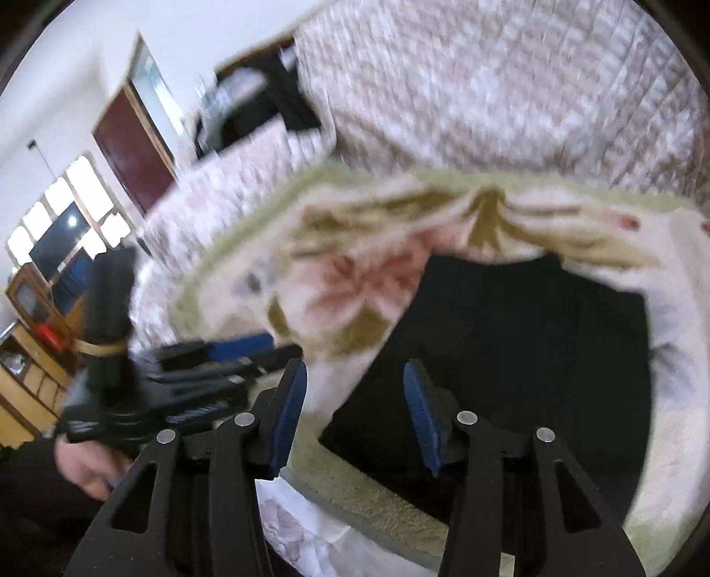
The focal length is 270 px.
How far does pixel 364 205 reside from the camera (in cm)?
39.3

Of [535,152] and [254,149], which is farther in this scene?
[254,149]

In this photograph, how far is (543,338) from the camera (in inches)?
6.25

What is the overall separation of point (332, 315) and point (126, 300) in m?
0.20

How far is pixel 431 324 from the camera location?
0.690ft

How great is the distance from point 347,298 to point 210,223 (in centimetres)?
31.0

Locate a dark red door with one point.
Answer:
(133, 147)

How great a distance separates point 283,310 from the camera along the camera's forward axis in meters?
0.32

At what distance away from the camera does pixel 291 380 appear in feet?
0.33

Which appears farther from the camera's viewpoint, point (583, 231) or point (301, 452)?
point (583, 231)

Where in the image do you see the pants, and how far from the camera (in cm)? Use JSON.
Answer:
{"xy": [523, 355], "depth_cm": 15.8}

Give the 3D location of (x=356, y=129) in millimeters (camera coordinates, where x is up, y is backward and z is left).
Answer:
(352, -494, -6)

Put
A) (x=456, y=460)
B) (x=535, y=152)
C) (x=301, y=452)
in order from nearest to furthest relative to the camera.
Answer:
(x=456, y=460)
(x=301, y=452)
(x=535, y=152)

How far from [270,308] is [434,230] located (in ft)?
0.72

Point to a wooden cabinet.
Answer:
[31, 355]

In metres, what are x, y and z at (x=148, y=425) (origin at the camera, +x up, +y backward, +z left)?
(-0.061, -0.092, 0.097)

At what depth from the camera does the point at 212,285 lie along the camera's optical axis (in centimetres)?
39.1

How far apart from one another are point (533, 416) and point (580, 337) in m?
0.07

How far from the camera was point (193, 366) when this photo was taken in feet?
0.60

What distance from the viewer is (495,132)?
1.131 feet
